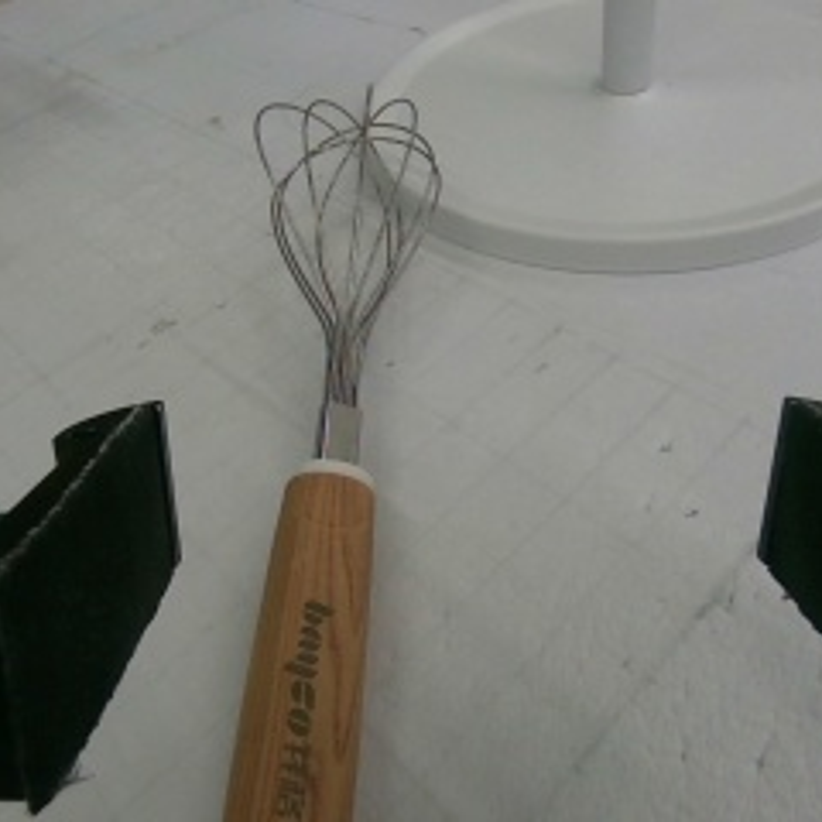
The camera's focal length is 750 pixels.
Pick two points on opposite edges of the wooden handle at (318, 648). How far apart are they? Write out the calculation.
Physical size ≈ 2.1 cm
Endpoints: (259, 639), (364, 656)
Size in pixels = sqrt((364 - 259)^2 + (656 - 639)^2) = 106 px
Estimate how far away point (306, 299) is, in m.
0.248
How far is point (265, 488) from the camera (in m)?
0.198
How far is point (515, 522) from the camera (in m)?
0.178
